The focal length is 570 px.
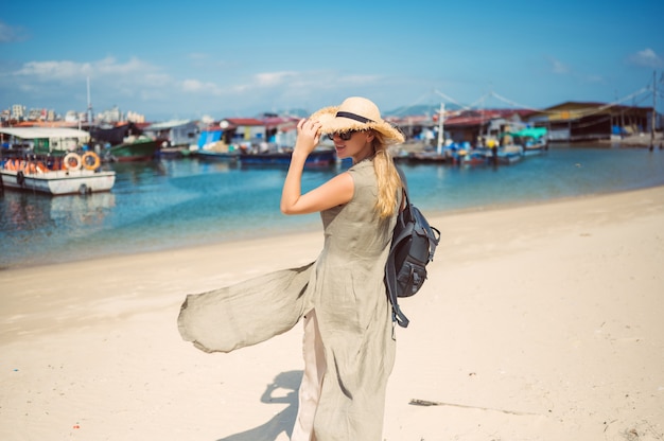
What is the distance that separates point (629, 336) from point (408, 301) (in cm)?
220

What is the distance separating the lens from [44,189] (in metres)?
24.8

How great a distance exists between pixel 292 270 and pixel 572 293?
14.3 ft

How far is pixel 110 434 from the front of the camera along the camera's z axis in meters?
3.65

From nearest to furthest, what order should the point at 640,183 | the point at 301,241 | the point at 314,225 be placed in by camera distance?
1. the point at 301,241
2. the point at 314,225
3. the point at 640,183

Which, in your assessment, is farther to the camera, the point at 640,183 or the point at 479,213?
the point at 640,183

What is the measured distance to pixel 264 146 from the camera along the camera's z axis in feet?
174

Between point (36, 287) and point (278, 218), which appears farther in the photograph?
point (278, 218)

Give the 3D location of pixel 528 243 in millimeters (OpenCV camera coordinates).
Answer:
(3428, 397, 9891)

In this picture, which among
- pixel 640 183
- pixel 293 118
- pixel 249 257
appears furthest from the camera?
pixel 293 118

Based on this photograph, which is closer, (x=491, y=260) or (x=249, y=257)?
(x=491, y=260)

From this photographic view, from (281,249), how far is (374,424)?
8.85 m

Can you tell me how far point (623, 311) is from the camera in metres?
5.27

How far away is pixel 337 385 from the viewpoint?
2424mm

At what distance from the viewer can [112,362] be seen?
4938mm

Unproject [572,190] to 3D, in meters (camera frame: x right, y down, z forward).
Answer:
(10.49, -1.32, 24.80)

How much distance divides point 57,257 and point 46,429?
9.91m

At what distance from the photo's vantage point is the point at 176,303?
698 cm

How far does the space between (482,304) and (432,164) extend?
37.4 meters

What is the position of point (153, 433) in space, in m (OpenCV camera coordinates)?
(-1.15, 1.37, 3.65)

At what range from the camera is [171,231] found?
53.5ft

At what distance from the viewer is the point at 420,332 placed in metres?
5.21

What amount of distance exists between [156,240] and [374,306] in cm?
1326
